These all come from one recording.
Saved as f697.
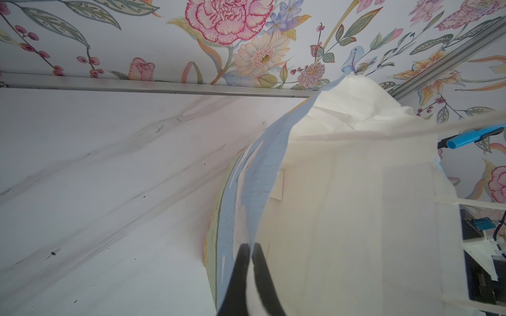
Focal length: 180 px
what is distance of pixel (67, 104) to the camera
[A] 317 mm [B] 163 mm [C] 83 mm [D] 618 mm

A

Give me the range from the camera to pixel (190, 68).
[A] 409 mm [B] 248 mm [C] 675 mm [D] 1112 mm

A

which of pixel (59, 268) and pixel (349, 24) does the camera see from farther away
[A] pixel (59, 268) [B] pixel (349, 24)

B

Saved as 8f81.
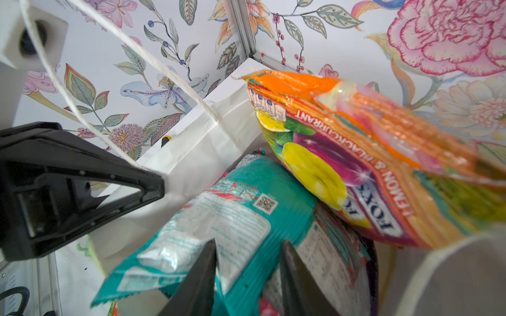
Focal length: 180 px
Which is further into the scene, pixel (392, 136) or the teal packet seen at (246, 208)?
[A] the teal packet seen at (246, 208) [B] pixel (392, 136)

A

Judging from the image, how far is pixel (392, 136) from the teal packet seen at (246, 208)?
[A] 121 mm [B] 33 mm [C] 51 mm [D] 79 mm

D

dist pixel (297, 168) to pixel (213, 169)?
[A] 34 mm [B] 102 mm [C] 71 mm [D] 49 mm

C

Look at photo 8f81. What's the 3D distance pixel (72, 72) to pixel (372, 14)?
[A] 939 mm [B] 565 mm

B

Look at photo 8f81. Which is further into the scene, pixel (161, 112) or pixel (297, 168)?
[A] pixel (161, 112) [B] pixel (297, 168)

A

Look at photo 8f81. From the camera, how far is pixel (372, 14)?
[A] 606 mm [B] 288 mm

B

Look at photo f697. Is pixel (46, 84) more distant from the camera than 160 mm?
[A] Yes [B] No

A

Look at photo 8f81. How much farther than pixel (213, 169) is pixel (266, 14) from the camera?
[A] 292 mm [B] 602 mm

A

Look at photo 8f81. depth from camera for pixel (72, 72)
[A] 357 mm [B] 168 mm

A

